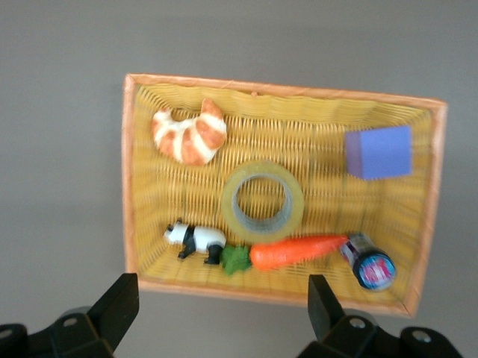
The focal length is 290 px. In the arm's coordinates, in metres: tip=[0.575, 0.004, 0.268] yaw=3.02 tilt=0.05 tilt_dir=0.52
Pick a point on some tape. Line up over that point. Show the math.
Tape: at (272, 229)
Going straight down, the gripper lands at: (241, 202)
Gap right in the image ≈ 0.044 m
Gap up in the image ≈ -0.033 m
Image right, in the arm's axes = (cos(yaw), sin(yaw)) = (cos(3.02), sin(3.02)) = (-0.993, 0.121)
Image up, in the arm's axes = (-sin(yaw), cos(yaw)) = (-0.121, -0.993)
Move = gap right · image right + gap up · image up = 0.044 · (-0.993, 0.121) + (-0.033) · (-0.121, -0.993) = (-0.040, 0.038) m
Target = tip + move = (0.575, 0.004) + (-0.040, 0.038) = (0.535, 0.042) m
Length of the move = √((-0.040)² + 0.038²) = 0.055 m
Lined up before moving (within 0.02 m)? 0.055 ≥ 0.02, so no
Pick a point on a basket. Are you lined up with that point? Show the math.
Basket: at (294, 127)
Going straight down, the gripper lands at: (241, 202)
Gap right in the image ≈ 0.078 m
Gap up in the image ≈ 0.109 m
Image right, in the arm's axes = (cos(yaw), sin(yaw)) = (cos(3.02), sin(3.02)) = (-0.993, 0.121)
Image up, in the arm's axes = (-sin(yaw), cos(yaw)) = (-0.121, -0.993)
Move = gap right · image right + gap up · image up = 0.078 · (-0.993, 0.121) + 0.109 · (-0.121, -0.993) = (-0.091, -0.099) m
Target = tip + move = (0.575, 0.004) + (-0.091, -0.099) = (0.484, -0.095) m
Length of the move = √((-0.091)² + (-0.099)²) = 0.134 m
Lined up (within 0.02 m)? 0.134 ≥ 0.02, so no
